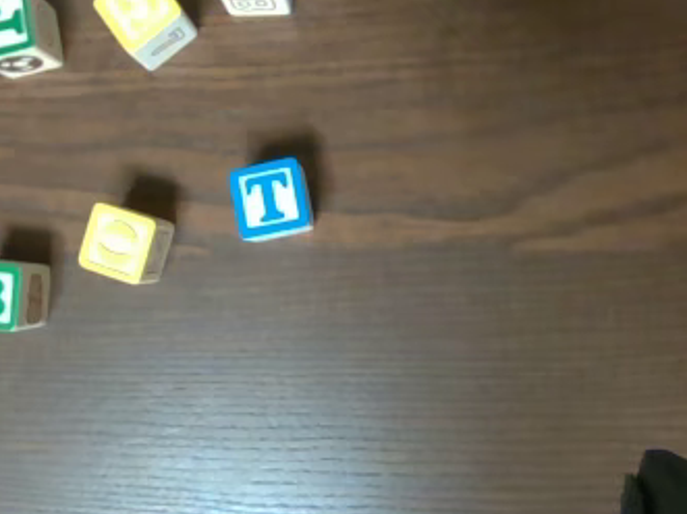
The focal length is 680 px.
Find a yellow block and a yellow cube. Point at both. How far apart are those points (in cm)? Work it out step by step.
Yellow block: at (140, 7), depth ≈ 29.2 cm
Yellow cube: at (125, 243), depth ≈ 29.7 cm
Difference in the image plane ≈ 10.3 cm
Depth difference = 29.7 − 29.2 = 0.5 cm
Straight-line distance = √(difference in the image plane² + depth difference²) = √(10.3² + 0.5²) = 10.3 cm
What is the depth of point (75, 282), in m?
0.331
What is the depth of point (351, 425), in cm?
31.4
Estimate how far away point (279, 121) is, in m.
0.315
